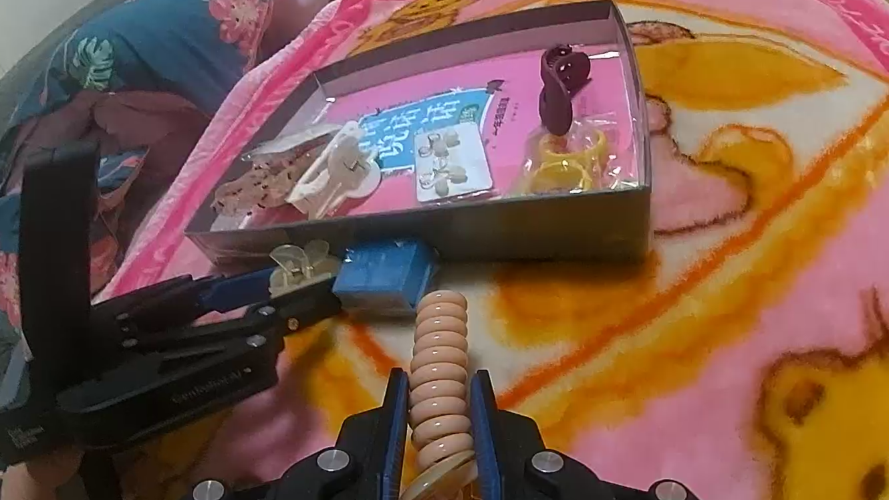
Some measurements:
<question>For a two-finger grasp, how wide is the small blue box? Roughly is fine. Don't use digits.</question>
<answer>Four centimetres.</answer>
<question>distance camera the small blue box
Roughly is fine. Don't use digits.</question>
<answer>Eighteen centimetres.</answer>
